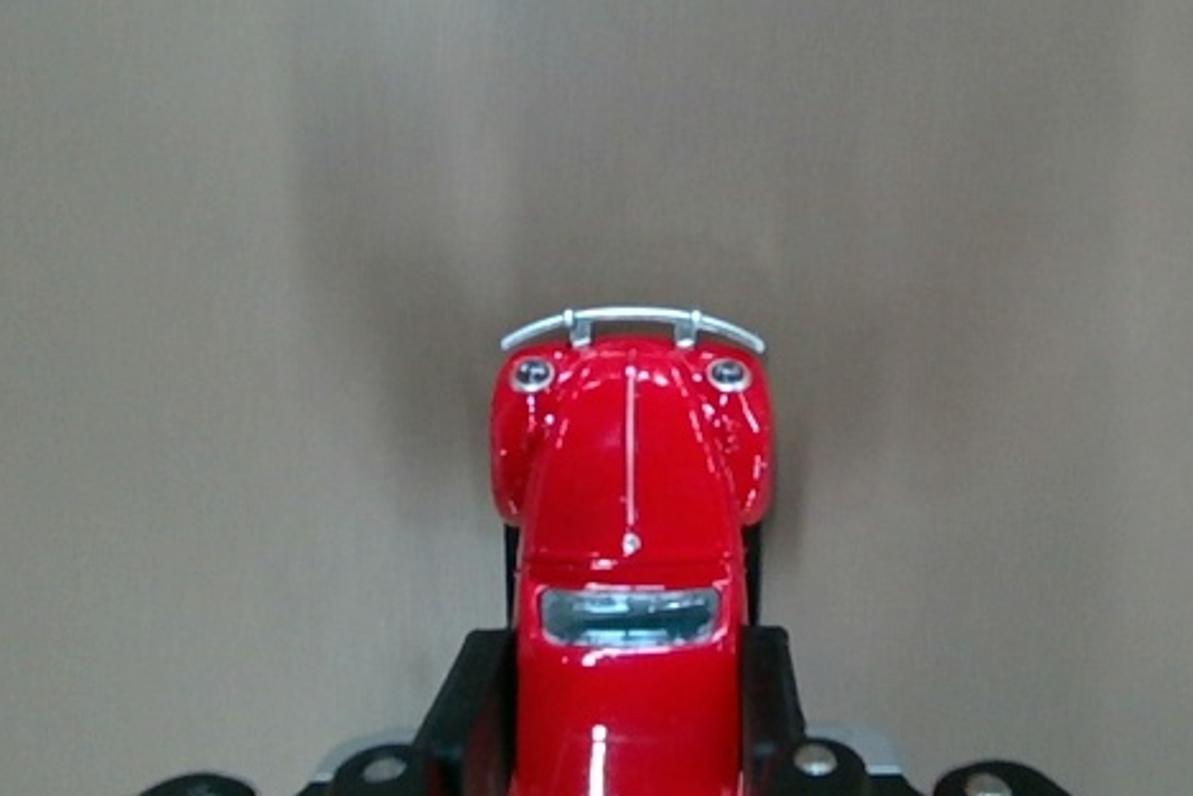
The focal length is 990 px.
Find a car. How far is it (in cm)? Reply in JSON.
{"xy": [627, 425], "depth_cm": 14.0}
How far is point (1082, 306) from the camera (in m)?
0.173
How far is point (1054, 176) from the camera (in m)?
0.169
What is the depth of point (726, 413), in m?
0.145
